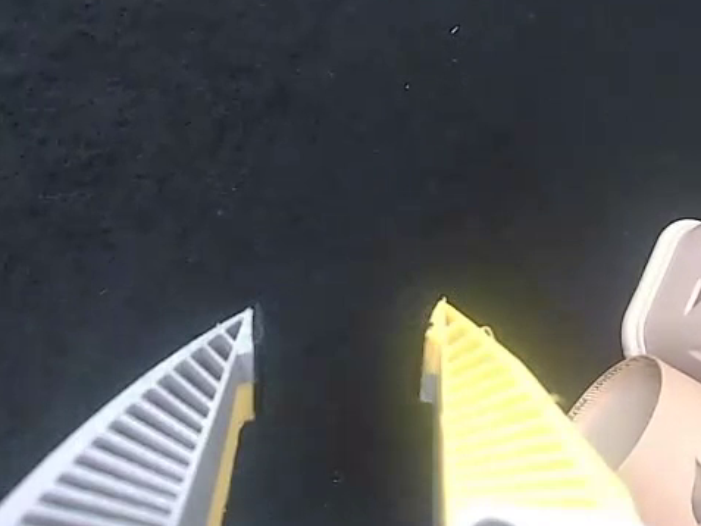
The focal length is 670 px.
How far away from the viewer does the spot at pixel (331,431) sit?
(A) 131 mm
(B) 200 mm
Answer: (B)
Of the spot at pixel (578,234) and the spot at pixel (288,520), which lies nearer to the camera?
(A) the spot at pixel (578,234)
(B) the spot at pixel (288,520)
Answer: (B)
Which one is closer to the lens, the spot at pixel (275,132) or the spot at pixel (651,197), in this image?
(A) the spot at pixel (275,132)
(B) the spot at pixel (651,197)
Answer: (A)
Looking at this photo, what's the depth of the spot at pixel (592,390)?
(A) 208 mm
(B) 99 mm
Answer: (A)
